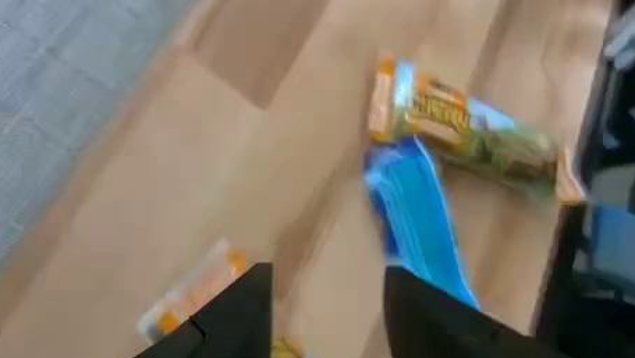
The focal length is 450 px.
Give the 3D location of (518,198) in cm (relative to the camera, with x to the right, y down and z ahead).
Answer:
(11.5, 1.2, 26.3)

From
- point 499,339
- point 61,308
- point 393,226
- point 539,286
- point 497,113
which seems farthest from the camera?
point 539,286

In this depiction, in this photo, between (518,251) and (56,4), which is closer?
(56,4)

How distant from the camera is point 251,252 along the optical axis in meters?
0.173

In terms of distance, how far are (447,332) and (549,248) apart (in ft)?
0.752

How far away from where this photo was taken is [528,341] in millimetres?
69

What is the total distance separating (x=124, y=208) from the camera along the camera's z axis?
15.3 centimetres

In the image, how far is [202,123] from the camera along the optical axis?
17.4 cm

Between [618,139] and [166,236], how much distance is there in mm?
545

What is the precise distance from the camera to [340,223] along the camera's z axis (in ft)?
0.647

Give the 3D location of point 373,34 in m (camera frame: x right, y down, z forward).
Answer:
(0.028, -0.071, 0.230)

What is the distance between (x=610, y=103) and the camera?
1.075 feet

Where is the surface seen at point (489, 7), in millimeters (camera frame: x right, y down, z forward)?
(104, -103, 285)

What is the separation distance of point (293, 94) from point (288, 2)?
44 mm

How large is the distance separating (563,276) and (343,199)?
156 mm

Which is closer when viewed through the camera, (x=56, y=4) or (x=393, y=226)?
(x=56, y=4)

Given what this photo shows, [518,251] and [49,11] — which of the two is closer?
[49,11]

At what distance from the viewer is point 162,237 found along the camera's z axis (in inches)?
6.19

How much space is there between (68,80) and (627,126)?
55.3 cm

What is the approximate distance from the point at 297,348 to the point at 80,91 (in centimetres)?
12.4

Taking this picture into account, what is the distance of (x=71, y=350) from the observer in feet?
0.444

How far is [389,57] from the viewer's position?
22.9 cm

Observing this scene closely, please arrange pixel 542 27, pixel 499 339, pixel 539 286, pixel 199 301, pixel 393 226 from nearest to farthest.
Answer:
pixel 499 339, pixel 199 301, pixel 393 226, pixel 539 286, pixel 542 27
